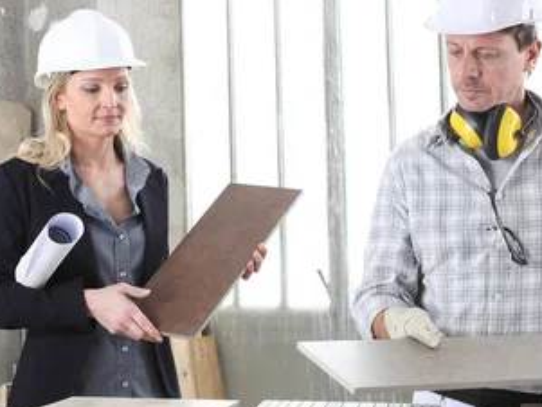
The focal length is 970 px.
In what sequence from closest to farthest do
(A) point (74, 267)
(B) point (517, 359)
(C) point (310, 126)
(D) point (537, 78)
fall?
(B) point (517, 359), (A) point (74, 267), (D) point (537, 78), (C) point (310, 126)

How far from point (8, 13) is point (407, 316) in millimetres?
3405

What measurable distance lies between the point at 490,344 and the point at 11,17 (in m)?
3.62

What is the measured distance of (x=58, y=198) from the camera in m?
2.46

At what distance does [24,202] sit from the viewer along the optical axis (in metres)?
2.46

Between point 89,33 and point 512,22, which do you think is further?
point 89,33

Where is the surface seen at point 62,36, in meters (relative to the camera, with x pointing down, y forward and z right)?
(-0.45, 2.63, -0.56)

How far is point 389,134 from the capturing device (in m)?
4.25

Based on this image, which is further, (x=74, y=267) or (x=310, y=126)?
(x=310, y=126)

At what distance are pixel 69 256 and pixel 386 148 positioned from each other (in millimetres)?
2139

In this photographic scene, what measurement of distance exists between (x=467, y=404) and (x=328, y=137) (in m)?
2.52

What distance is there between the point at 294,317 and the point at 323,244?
368 millimetres

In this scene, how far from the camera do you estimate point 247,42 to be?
4761mm

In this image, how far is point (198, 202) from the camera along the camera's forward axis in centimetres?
494

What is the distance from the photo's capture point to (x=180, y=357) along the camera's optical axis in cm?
446

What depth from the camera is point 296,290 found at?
453 cm

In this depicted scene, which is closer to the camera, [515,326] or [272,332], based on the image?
[515,326]

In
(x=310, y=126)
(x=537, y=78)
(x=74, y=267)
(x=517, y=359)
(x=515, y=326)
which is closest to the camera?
(x=517, y=359)

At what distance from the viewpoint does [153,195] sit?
2.63 meters

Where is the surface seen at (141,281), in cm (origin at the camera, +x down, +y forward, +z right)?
(20, 254, -33)

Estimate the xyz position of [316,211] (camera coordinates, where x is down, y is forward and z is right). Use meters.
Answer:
(0.04, 4.46, 0.21)

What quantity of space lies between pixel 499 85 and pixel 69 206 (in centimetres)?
109

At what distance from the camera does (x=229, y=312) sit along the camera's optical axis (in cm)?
472
